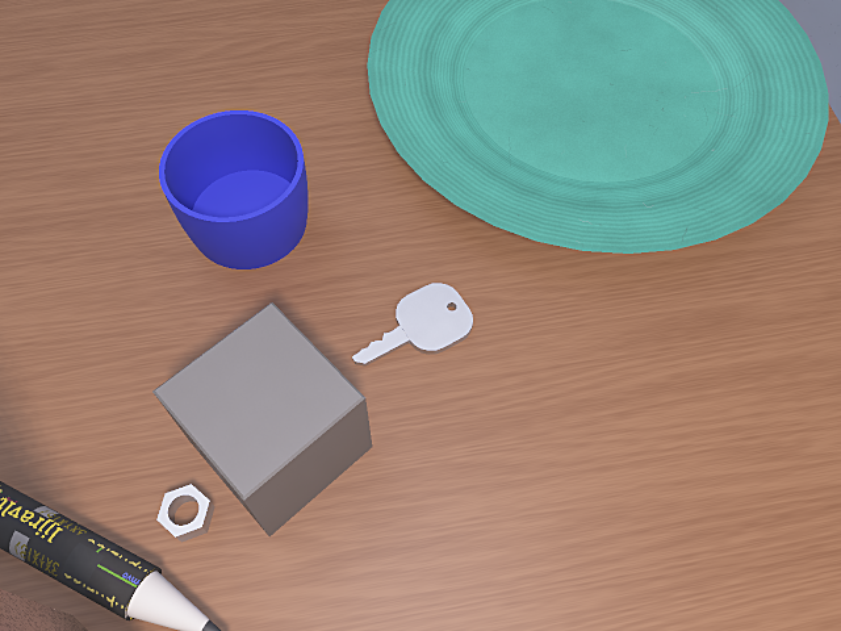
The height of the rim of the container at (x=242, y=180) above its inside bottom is 3.3 cm.
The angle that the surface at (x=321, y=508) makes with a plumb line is 90°.
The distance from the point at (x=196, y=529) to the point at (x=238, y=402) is 5.3 cm.
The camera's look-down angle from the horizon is 61°.
